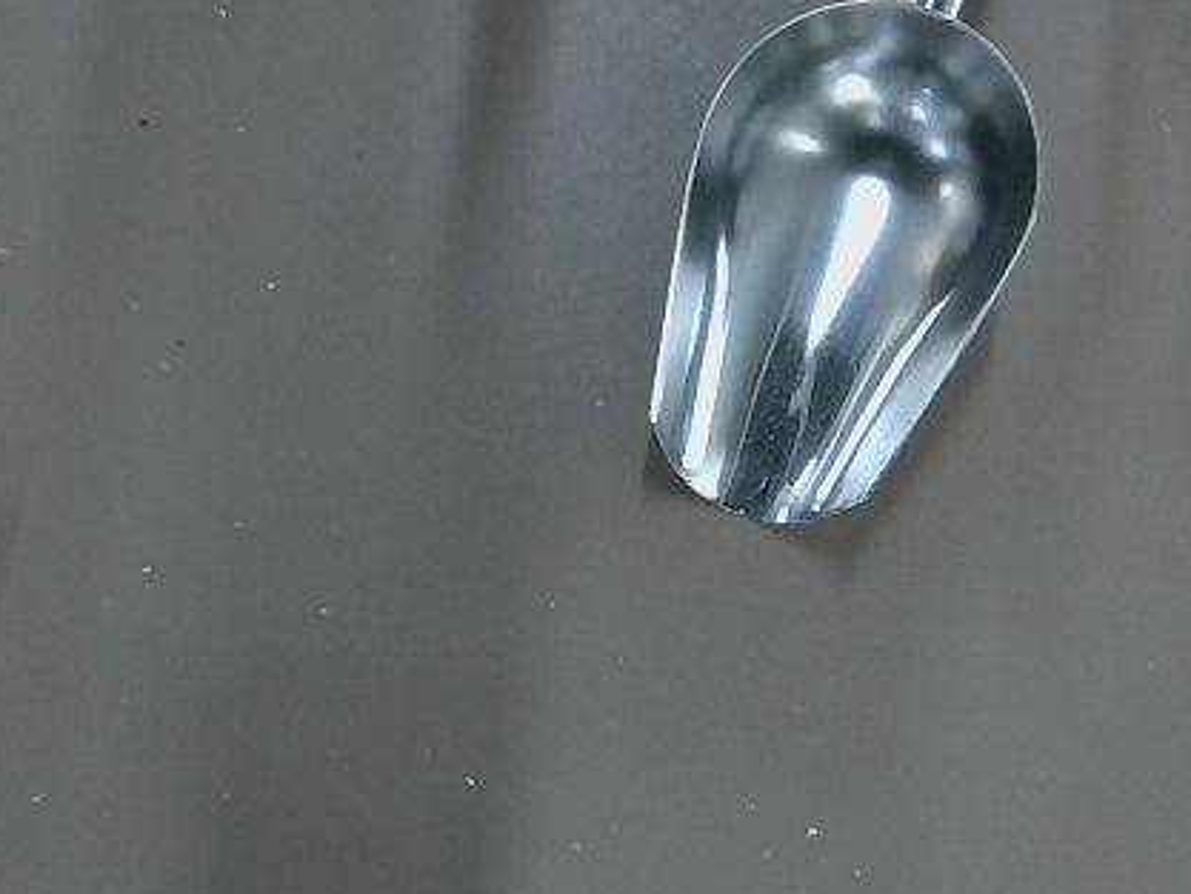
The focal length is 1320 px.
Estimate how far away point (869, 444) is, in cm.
37.9
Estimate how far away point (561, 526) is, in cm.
40.1
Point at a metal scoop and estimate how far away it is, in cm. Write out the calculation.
Location: (861, 189)
Opposite edges: (799, 522), (898, 0)
Size in pixels = √((898 − 799)² + (522 − 0)²) = 531 px
True size ≈ 14.7 cm
Depth = focal length × true size ÷ size in pixels = 1320 × 14.7 ÷ 531 = 36.5 cm
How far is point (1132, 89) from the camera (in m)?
0.414
